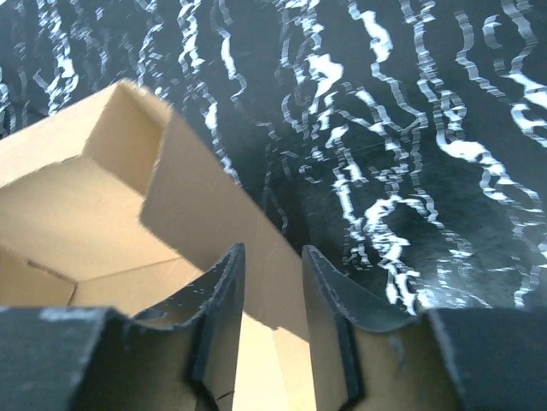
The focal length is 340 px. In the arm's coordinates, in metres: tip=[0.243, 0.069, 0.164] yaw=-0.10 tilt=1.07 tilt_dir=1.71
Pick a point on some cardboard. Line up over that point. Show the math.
Cardboard: at (120, 207)
Spot straight below the gripper: (345, 256)
Gap right in the image ≈ -0.165 m
Gap up in the image ≈ 0.040 m
Image right, in the arm's axes = (cos(yaw), sin(yaw)) = (cos(-0.10), sin(-0.10)) = (0.995, -0.100)
Image up, in the arm's axes = (-sin(yaw), cos(yaw)) = (0.100, 0.995)
Move = gap right × image right + gap up × image up = -0.165 × (0.995, -0.100) + 0.040 × (0.100, 0.995) = (-0.160, 0.056) m
Goal = tip + move = (0.243, 0.069) + (-0.160, 0.056) = (0.083, 0.125) m
Length of the move = √((-0.160)² + 0.056²) = 0.170 m
Lined up to begin with (within 0.02 m)? 0.170 ≥ 0.02, so no
